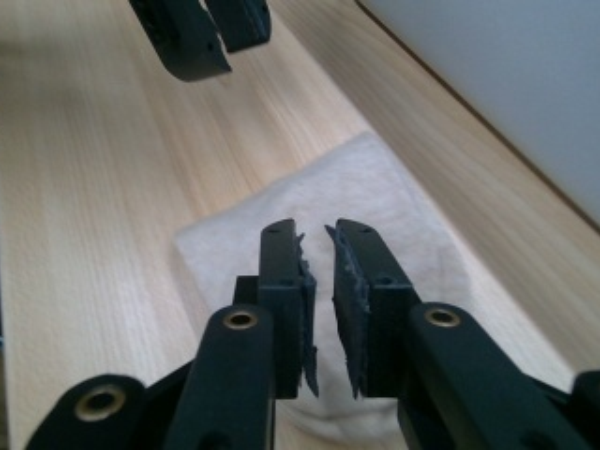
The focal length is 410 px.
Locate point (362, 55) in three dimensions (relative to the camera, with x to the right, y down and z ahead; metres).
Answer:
(0.034, -0.092, 0.222)

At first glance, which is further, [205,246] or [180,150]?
[180,150]

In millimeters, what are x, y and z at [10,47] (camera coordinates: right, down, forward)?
(-182, -111, 245)

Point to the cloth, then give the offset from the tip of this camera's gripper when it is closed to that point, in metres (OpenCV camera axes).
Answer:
(390, 197), offset (0.034, -0.018, 0.057)

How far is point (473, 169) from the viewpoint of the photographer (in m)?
0.178

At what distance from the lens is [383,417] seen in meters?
0.119

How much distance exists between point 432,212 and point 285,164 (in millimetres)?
66

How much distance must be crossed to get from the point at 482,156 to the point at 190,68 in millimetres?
127

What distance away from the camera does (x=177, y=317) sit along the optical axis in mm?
149

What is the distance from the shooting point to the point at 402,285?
0.215ft

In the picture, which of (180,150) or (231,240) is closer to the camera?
(231,240)

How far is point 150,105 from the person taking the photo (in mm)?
210

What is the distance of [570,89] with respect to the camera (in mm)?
140

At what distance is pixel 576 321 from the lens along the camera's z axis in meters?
0.142

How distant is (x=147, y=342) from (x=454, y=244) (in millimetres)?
121

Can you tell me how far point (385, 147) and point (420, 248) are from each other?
5.2 cm

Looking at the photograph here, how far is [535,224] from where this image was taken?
6.41 inches
